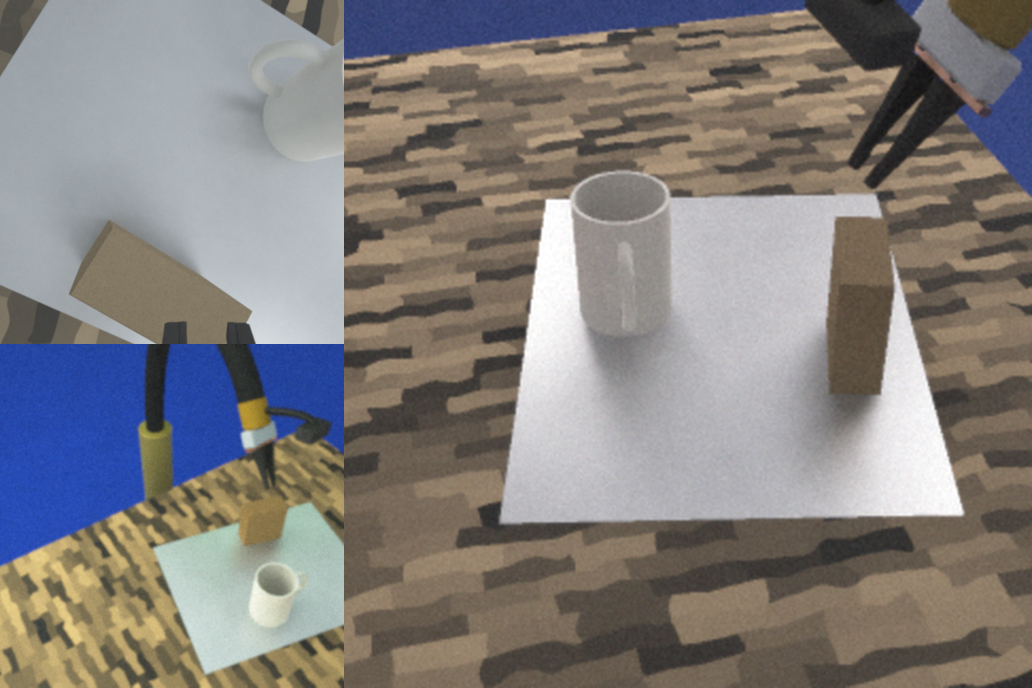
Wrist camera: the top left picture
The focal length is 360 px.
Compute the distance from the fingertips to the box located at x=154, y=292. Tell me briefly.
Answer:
Around 59 millimetres, I'd say.
